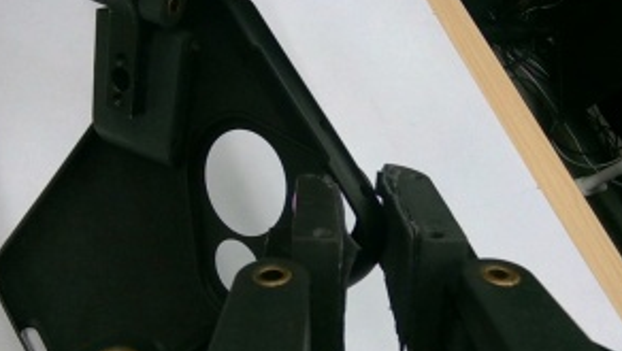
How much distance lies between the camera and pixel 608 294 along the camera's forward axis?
1.338ft

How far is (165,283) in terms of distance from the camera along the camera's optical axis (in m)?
0.133

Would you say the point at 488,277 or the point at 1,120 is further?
the point at 1,120

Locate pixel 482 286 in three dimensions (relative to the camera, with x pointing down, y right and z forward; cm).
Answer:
(1.6, 2.5, 6.6)

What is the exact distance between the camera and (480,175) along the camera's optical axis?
37.3 centimetres

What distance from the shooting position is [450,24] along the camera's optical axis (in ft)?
1.673

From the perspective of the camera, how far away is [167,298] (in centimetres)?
13.4

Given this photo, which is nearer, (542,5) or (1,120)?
(1,120)

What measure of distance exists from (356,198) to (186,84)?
44mm

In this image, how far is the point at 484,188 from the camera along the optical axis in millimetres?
368

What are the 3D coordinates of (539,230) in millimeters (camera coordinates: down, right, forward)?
(45, 187, 372)

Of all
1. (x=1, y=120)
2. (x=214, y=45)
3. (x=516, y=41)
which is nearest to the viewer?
(x=214, y=45)

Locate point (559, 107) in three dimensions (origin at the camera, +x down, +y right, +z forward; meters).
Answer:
(-0.254, 0.923, 1.696)

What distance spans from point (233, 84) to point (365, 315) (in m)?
0.200

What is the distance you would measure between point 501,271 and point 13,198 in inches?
8.61

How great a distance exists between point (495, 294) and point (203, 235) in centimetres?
7.8

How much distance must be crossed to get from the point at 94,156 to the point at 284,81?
0.071 meters

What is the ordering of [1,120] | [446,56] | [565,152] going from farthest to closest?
[565,152] → [446,56] → [1,120]

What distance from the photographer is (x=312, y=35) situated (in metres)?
0.363

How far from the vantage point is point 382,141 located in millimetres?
342

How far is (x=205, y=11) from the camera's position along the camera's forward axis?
9.7 centimetres

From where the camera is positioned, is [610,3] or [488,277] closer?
[488,277]

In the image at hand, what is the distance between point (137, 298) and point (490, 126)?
355 mm
